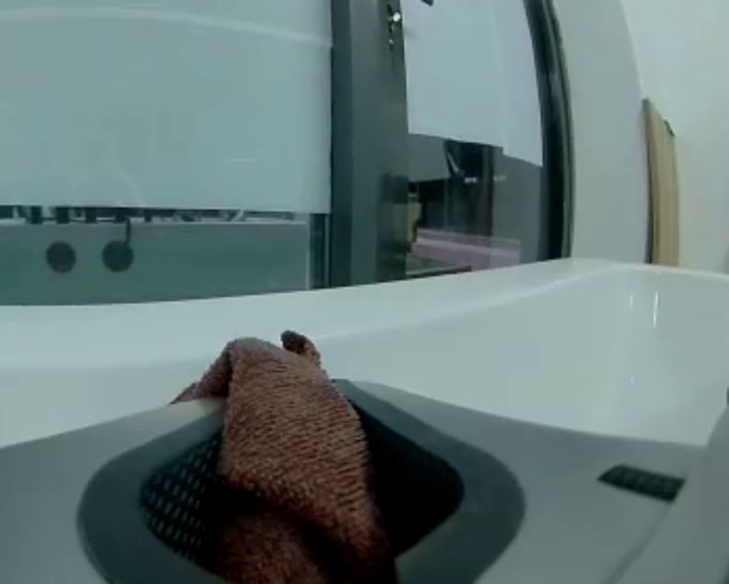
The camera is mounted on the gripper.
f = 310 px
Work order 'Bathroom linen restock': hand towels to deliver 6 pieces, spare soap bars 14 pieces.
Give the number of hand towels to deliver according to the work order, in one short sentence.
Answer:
The work order calls for 6 hand towels to be delivered.
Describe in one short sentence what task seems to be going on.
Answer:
The robot seems to be handling a cloth beside a white tub, perhaps picking it up or putting it down.
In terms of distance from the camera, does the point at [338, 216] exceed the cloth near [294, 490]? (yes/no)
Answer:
yes
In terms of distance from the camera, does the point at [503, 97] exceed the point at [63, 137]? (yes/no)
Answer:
yes
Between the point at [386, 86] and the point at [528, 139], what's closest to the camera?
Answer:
point at [386, 86]
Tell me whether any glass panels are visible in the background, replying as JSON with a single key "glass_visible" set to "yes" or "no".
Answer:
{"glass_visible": "yes"}
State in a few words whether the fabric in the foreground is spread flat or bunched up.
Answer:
Bunched up
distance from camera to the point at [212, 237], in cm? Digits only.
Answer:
57.6
